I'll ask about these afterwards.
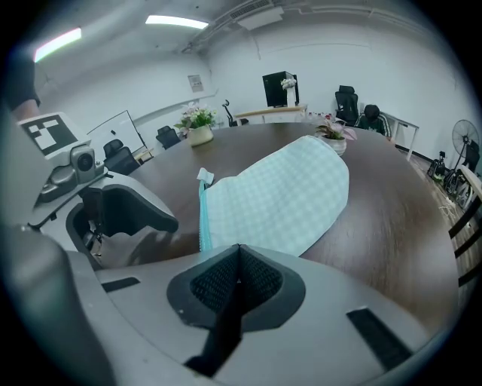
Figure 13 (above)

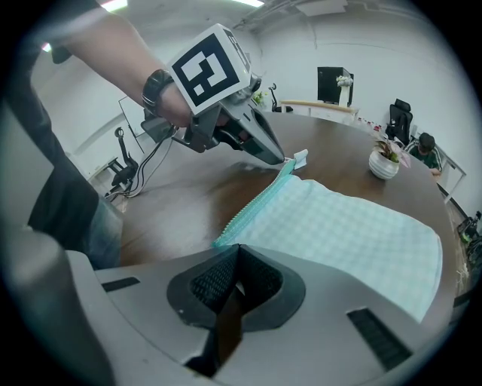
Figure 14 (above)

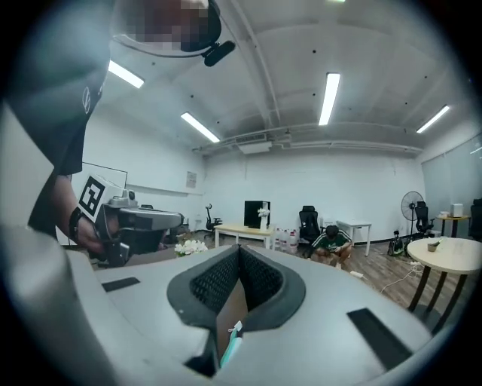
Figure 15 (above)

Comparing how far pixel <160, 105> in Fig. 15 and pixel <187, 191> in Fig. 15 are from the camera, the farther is pixel <187, 191> in Fig. 15.
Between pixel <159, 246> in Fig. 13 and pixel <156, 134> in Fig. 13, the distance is 131.2 inches.
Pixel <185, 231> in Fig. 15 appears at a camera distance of 140.0 inches.
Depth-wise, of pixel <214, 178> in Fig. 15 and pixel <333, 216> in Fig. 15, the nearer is pixel <333, 216> in Fig. 15.
